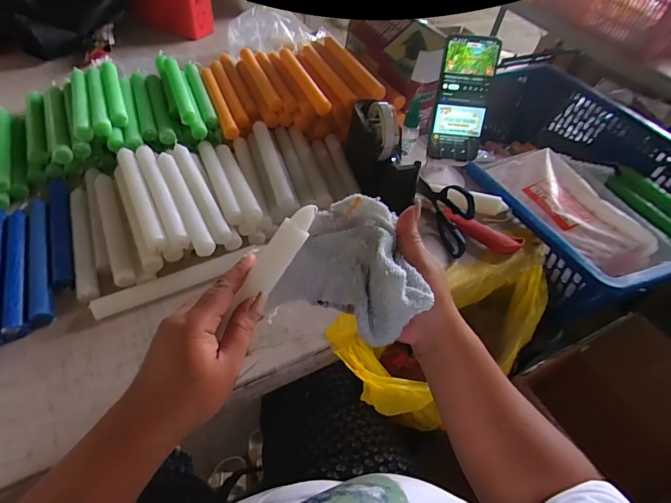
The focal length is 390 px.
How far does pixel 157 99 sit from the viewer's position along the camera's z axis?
2.105ft

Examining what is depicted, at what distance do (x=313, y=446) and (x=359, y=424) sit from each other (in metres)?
0.066

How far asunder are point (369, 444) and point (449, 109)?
468 mm

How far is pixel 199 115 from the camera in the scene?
1.982 feet

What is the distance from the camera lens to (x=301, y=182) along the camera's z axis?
1.861 ft

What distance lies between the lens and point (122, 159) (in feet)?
1.768

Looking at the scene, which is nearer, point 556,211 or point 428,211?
point 428,211

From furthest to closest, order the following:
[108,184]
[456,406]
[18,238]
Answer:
[108,184] > [18,238] > [456,406]

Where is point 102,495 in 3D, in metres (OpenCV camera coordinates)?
(-0.148, 0.155, 0.247)

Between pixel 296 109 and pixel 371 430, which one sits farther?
pixel 296 109

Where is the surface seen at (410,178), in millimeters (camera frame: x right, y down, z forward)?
(102, -99, 524)

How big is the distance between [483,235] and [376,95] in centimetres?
27.3

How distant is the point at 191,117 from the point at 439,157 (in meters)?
0.378

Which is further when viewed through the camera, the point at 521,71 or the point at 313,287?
the point at 521,71

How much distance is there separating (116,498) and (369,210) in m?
0.277

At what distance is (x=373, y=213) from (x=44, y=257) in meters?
0.396

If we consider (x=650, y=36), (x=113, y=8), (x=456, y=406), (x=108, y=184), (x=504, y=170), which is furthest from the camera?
(x=650, y=36)

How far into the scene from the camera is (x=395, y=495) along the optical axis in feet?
0.845

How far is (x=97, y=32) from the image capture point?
0.834 metres

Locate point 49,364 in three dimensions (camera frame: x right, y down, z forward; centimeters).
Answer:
(-28.9, 11.5, 39.3)

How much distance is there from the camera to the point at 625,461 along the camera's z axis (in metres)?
0.811

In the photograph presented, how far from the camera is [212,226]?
0.466m

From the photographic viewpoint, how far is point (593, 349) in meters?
0.865
